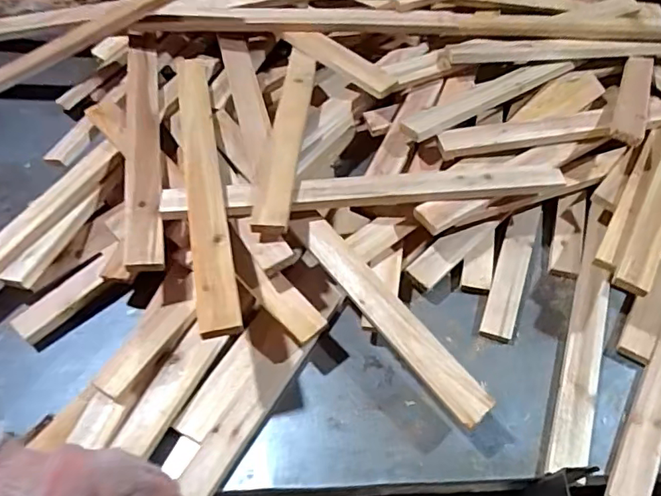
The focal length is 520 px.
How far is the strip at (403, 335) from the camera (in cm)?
59.4
